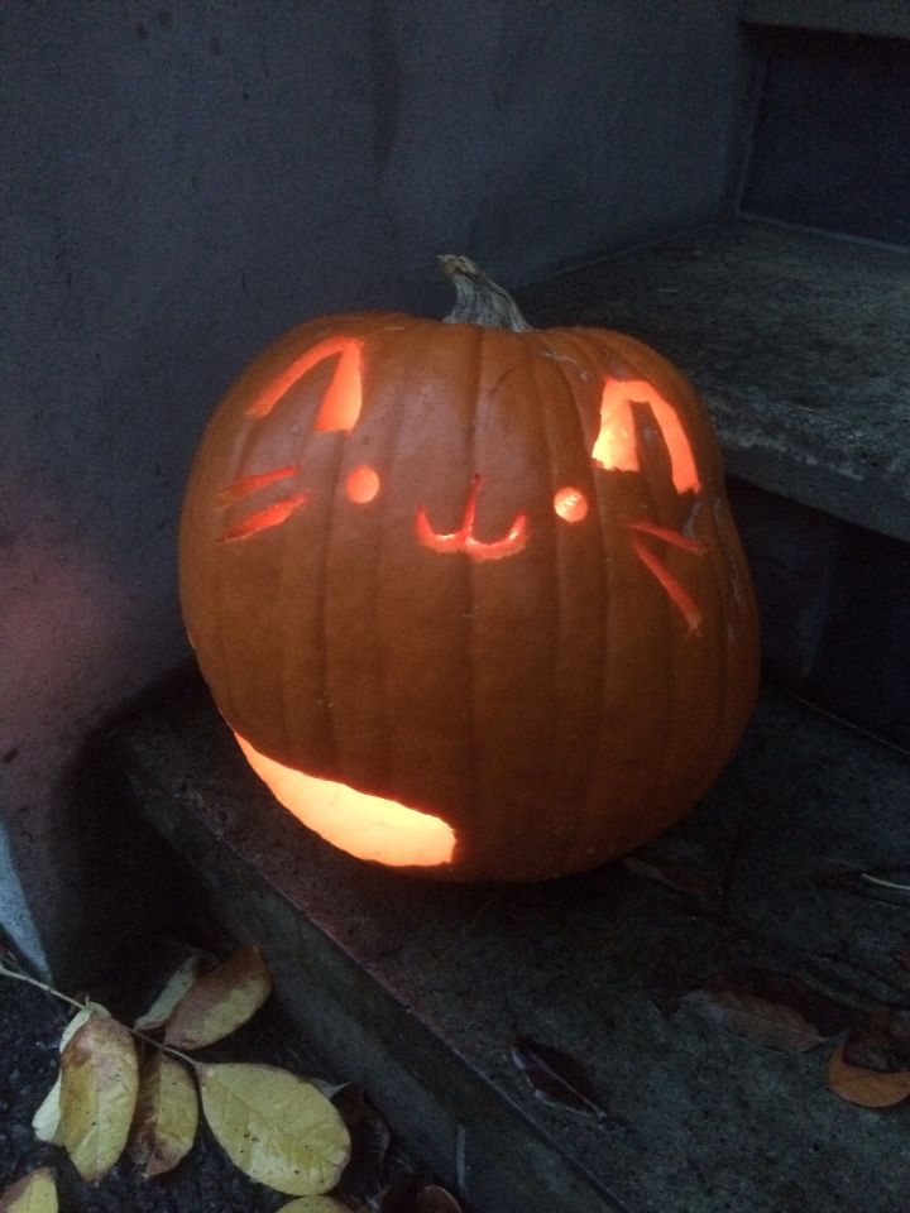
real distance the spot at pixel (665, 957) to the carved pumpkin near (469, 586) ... 21.8 centimetres
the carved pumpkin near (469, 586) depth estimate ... 71.1 centimetres
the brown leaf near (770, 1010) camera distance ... 75.1 centimetres
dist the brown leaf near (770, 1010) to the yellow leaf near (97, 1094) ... 38.6 centimetres
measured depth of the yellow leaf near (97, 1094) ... 88.7 centimetres
